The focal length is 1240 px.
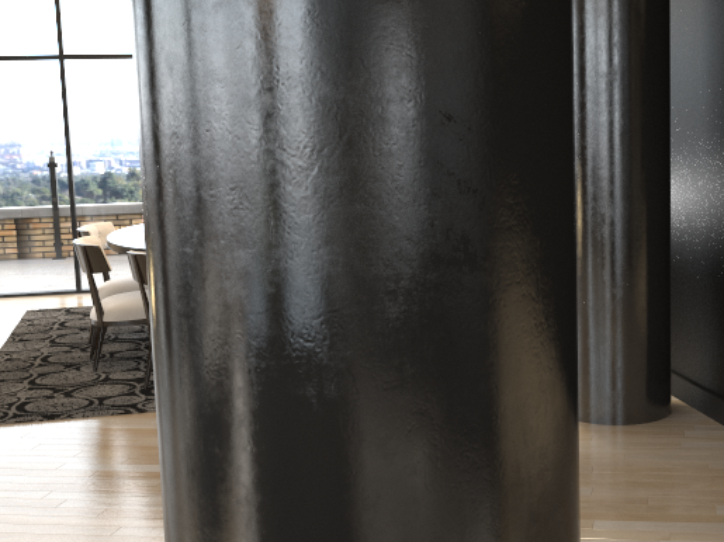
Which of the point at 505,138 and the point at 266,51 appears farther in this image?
the point at 505,138

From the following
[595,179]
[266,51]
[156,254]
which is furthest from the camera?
[595,179]

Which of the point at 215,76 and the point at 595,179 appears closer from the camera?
the point at 215,76

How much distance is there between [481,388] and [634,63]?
12.8 feet

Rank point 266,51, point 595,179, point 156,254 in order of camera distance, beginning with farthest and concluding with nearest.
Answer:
point 595,179 > point 156,254 > point 266,51

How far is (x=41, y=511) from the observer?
5177 mm

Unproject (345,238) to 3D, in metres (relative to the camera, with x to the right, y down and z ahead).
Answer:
(-0.03, -0.06, 2.09)

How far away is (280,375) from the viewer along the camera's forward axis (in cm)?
211

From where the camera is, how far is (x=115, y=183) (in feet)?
36.5

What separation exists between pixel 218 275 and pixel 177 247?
0.30ft

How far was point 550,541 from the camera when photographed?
239 centimetres

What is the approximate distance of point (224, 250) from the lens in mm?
2097

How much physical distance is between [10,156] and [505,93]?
939cm

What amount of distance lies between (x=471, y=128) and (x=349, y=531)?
730 mm

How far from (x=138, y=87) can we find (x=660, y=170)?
13.6 ft

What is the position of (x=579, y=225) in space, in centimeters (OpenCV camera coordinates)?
(106, -22, 596)

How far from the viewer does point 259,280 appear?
2.09 m

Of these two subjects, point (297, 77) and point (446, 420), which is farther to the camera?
point (446, 420)

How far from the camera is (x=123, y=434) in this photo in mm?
6318

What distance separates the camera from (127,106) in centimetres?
1106

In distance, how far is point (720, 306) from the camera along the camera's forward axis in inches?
232

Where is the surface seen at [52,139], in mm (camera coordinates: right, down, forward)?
(-2628, -1125, 11018)

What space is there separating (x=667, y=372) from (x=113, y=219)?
635 cm
